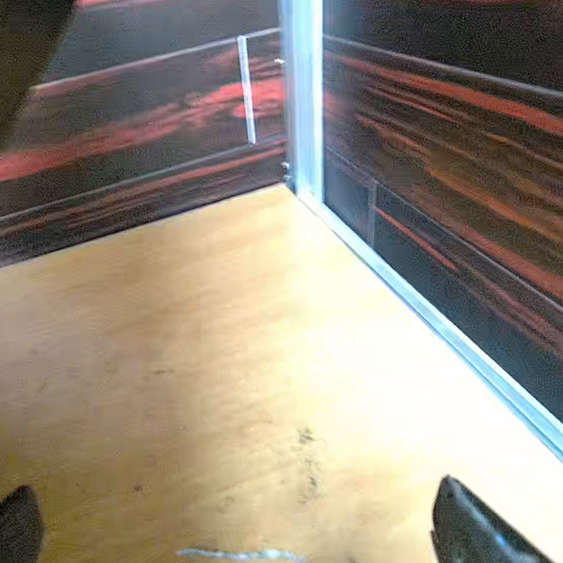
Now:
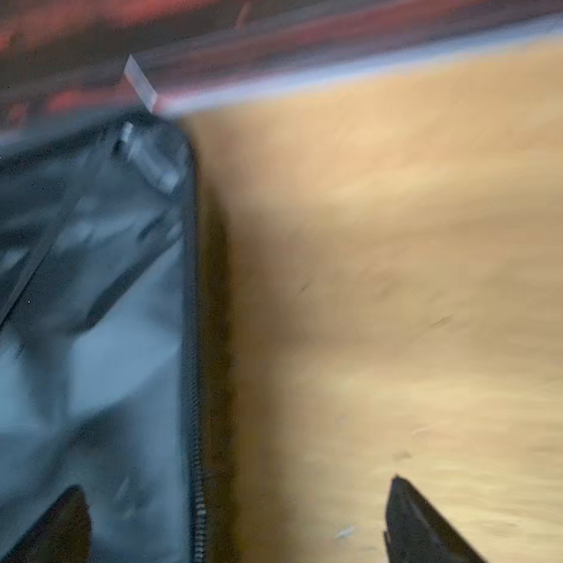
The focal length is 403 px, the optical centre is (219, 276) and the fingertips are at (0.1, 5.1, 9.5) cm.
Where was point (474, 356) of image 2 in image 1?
[186, 385]
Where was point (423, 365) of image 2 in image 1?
[145, 412]
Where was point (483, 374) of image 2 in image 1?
[196, 393]
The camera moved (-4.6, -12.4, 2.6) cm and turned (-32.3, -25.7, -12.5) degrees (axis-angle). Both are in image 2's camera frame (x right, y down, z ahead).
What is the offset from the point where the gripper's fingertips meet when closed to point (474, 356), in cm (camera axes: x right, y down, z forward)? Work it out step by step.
Match in image 1: (186, 385)
Lens distortion: small
Without the rotation = (186, 385) rotated by (32.3, 25.7, 12.5) degrees = (380, 160)
Parallax in y = 160 - 356 = -196 px
Pixels from centre = 160 - 276 = -116 px
Depth = (focal length × move down - pixels from centre × move ahead) / parallax = (403 × (-12.4) - (-116) × 2.6) / (-196) = (-4997.2 - (-301.6)) / (-196) = -4695.6 / (-196) = 24.0 cm
Right of the camera ≈ 15.1 cm
Down from the camera ≈ 4.4 cm
Offset = (right, down, depth) - fingertips = (15.1, 4.4, 24.0) - (0.1, 5.1, 9.5) = (15.0, -0.7, 14.5) cm
If I closed now, would that point be between the fingertips? no
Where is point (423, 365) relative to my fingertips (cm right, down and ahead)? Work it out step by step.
Match in image 1: (145, 412)
Lens distortion: small
Without the rotation = (145, 412) rotated by (32.3, 25.7, 12.5) degrees = (330, 178)
Parallax in y = 178 - 365 = -187 px
Pixels from centre = 178 - 276 = -98 px
Depth = (focal length × move down - pixels from centre × move ahead) / parallax = (403 × (-12.4) - (-98) × 2.6) / (-187) = (-4997.2 - (-254.8)) / (-187) = -4742.4 / (-187) = 25.4 cm
Right of the camera ≈ 12.9 cm
Down from the camera ≈ 5.2 cm
Offset = (right, down, depth) - fingertips = (12.9, 5.2, 25.4) - (0.1, 5.1, 9.5) = (12.8, 0.1, 15.9) cm
If I closed now, would that point be between the fingertips? no
